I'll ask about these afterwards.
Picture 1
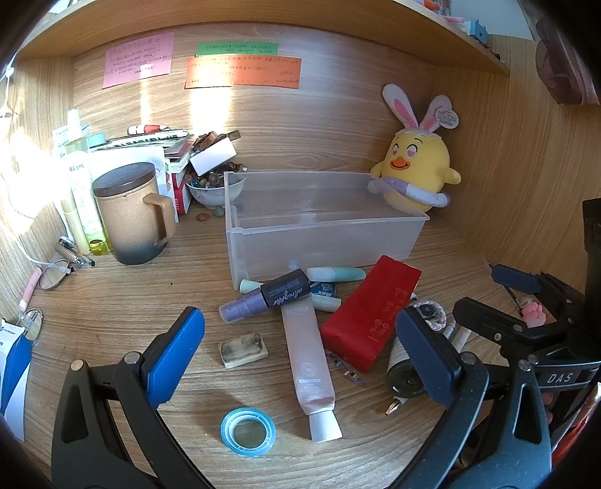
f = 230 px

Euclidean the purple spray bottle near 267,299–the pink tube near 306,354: 2.4 inches.
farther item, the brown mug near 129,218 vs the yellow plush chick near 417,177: The yellow plush chick.
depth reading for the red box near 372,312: 7.9 inches.
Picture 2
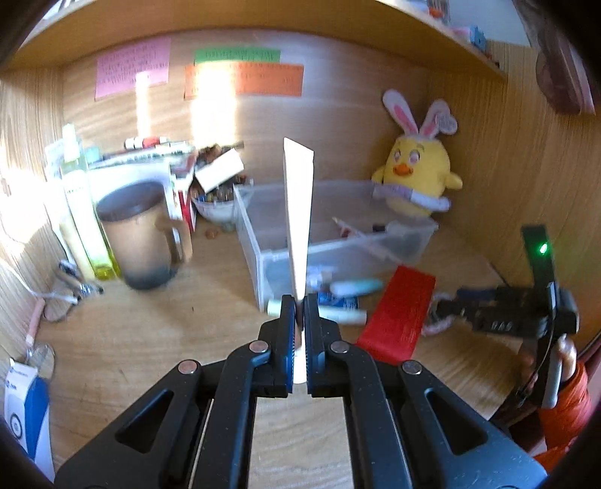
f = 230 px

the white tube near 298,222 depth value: 4.1 inches.
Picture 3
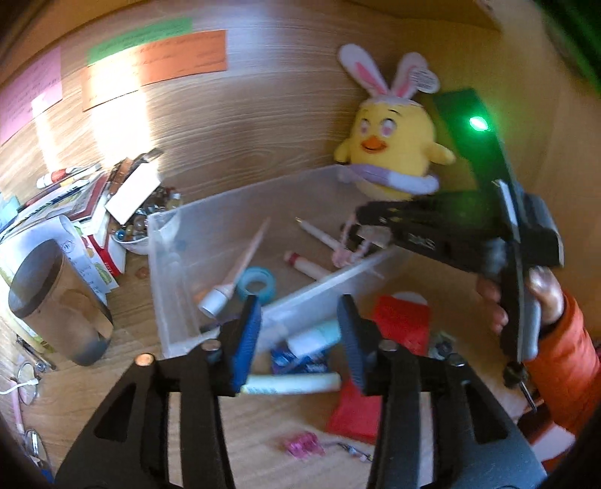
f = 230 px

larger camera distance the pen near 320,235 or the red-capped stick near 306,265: The pen.
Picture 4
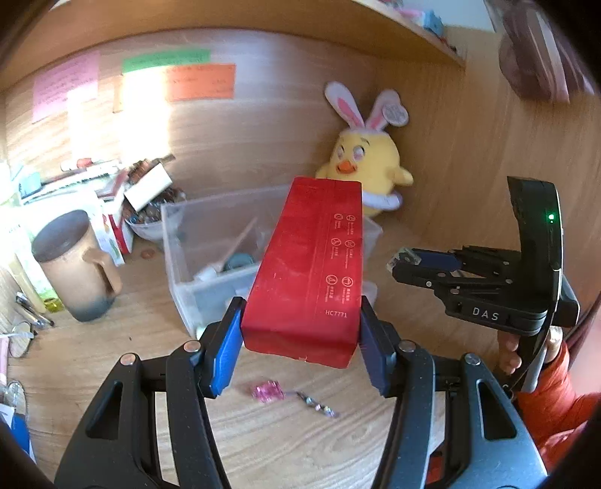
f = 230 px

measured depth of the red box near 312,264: 4.6 inches.
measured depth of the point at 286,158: 17.7 inches.
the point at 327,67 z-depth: 14.1 inches.
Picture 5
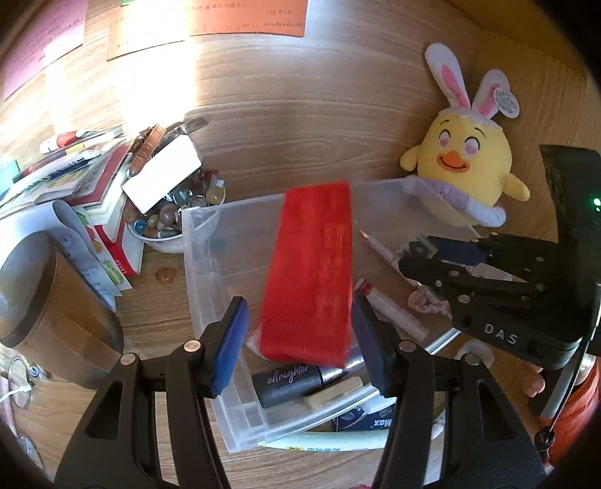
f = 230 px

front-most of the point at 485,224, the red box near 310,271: The red box near 310,271.
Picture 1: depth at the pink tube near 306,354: 6.9 inches.
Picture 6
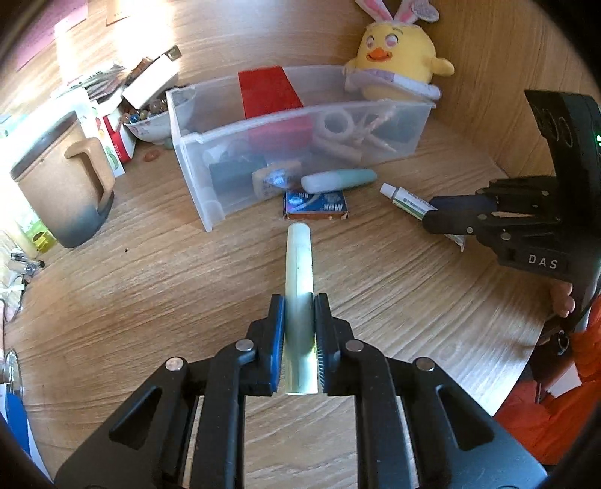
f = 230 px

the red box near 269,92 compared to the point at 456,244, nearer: The point at 456,244.
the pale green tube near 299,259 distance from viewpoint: 5.3 inches.
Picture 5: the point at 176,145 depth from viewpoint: 6.3 inches.
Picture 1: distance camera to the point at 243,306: 8.0 inches.
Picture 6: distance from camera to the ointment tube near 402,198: 6.7 inches.
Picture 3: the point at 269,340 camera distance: 6.9 inches.
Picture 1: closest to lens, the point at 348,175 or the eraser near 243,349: The eraser near 243,349.
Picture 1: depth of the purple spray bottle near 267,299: 8.0 inches.
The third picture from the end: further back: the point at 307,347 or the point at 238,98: The point at 238,98.
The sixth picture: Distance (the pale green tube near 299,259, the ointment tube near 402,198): 4.0 inches.
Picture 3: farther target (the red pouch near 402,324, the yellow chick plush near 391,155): The yellow chick plush.
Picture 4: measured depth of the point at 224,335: 3.3 inches.
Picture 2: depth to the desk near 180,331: 8.2 inches.
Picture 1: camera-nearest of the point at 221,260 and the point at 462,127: The point at 221,260.
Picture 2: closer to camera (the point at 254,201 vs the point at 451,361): The point at 451,361.
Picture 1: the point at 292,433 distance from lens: 5.2 inches.
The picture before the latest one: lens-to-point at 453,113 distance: 9.2 inches.
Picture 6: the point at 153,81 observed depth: 7.3 inches.
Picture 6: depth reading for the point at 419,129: 8.4 inches.
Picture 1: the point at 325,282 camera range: 10.3 inches.
